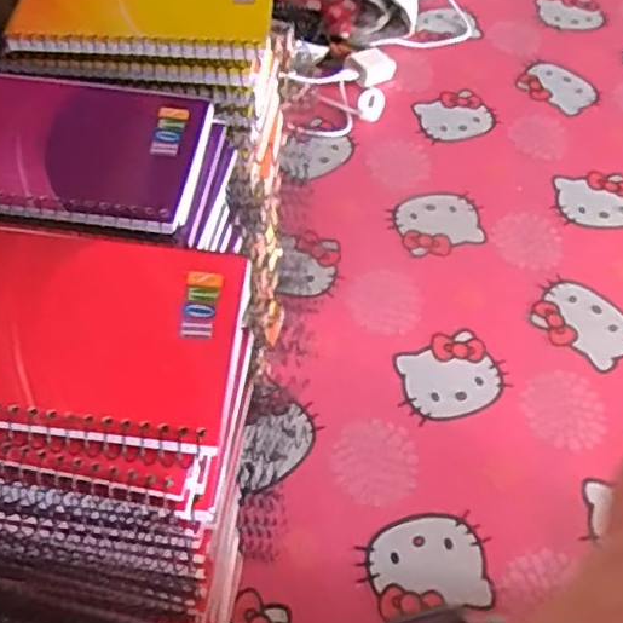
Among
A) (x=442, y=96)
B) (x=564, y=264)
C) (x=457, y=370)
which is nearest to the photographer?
(x=457, y=370)

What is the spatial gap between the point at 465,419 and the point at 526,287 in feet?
0.485

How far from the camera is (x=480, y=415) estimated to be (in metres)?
0.587

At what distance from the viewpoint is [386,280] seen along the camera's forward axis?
0.661 m

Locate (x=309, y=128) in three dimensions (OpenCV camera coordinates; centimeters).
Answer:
(-0.3, -18.4, 76.0)

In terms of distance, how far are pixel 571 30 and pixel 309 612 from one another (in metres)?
0.734

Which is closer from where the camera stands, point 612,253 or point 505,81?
point 612,253

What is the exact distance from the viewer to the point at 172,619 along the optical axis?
0.357 m

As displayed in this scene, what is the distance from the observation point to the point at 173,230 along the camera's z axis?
30.3 cm

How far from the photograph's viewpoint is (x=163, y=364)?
10.26 inches

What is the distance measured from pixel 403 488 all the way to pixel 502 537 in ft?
0.241

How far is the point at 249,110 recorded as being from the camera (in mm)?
384

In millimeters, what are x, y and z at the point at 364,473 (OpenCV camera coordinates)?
(38, 116, 546)

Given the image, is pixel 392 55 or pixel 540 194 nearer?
pixel 540 194

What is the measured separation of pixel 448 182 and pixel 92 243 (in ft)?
1.660

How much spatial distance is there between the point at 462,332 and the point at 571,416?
0.104 m

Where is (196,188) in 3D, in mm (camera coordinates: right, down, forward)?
(-50, -54, 324)

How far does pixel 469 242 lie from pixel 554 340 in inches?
4.64

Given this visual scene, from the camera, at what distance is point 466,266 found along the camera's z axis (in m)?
0.675

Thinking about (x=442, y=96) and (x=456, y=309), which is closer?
(x=456, y=309)

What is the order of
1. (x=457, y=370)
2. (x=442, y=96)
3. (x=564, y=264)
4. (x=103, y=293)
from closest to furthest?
(x=103, y=293) → (x=457, y=370) → (x=564, y=264) → (x=442, y=96)

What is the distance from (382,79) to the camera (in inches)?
31.80

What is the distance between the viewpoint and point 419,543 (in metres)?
0.524
